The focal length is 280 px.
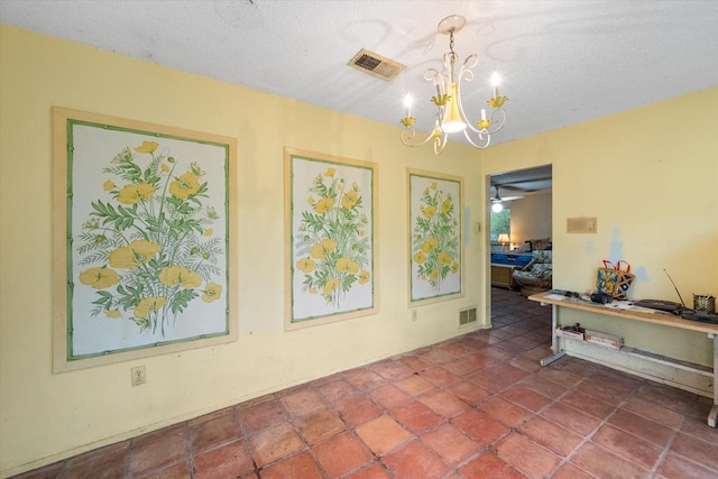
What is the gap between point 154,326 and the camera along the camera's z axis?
6.42ft

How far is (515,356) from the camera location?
120 inches

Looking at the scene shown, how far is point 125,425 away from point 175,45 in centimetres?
247

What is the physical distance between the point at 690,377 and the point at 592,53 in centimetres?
270

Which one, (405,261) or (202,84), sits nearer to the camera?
(202,84)

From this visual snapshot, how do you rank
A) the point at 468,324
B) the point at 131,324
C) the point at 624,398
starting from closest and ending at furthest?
the point at 131,324 → the point at 624,398 → the point at 468,324

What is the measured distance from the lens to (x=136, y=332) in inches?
74.9

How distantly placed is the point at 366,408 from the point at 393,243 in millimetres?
1575

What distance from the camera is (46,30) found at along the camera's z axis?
164cm

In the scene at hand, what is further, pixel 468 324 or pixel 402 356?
pixel 468 324

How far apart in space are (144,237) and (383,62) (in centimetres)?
201

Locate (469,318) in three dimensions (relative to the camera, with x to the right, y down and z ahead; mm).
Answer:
(1468, 1043, 3777)

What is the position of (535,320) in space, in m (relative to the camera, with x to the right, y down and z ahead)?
(2.66, 1.21, 4.27)

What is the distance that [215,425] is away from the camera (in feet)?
6.54

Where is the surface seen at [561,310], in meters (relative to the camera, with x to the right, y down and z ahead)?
(2.32, 0.81, 3.25)

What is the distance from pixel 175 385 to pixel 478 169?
4000 millimetres

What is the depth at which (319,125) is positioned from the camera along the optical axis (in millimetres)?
2615

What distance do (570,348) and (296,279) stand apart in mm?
3047

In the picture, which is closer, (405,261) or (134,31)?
(134,31)

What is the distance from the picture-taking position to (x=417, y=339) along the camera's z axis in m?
3.28

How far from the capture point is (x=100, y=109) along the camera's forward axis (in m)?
1.81

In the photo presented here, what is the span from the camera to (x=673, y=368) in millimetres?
2449

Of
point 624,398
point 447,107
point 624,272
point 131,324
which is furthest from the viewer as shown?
point 624,272
